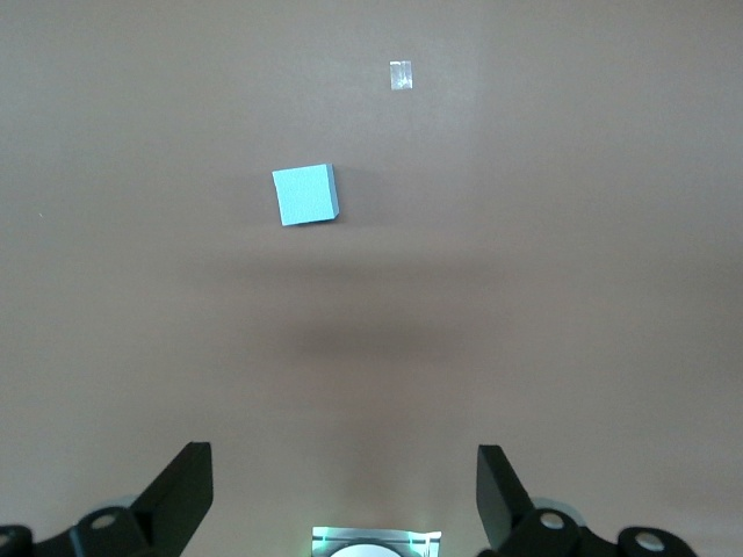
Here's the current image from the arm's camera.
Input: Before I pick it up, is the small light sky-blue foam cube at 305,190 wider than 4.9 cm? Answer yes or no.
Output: yes
